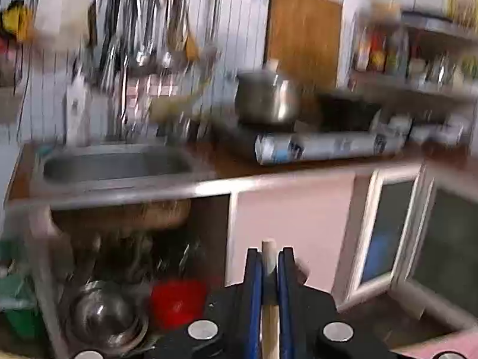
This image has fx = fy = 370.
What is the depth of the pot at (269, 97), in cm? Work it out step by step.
Physical size: about 22.4 cm
Edge pixels: (234, 98), (298, 98)
Size in the image = 298 - 234 = 64 px
Depth = focal length * physical size / size in the image = 370 * 22.4 / 64 = 129.5 cm
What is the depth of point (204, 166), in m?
1.11
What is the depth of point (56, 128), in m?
1.21
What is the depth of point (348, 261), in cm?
146.9
